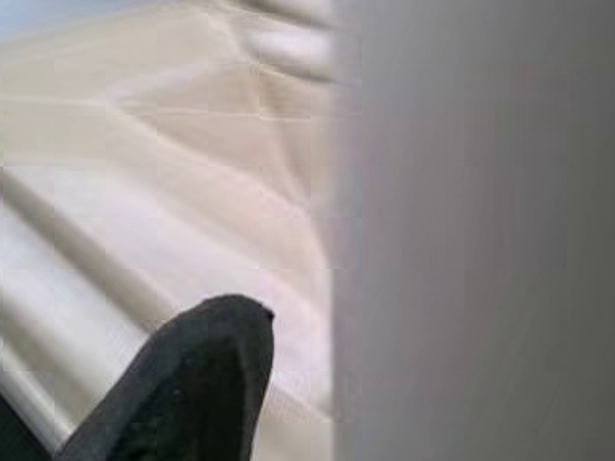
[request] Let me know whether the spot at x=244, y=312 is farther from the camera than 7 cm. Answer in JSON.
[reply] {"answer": true}
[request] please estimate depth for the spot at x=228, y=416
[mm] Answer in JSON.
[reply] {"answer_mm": 76}
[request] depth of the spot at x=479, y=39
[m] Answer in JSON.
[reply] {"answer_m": 0.068}
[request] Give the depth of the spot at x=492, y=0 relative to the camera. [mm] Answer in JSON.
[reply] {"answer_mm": 65}
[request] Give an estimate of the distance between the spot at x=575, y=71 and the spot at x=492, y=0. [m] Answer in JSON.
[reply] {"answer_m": 0.029}
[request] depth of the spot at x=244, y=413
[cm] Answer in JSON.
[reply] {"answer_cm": 7.9}
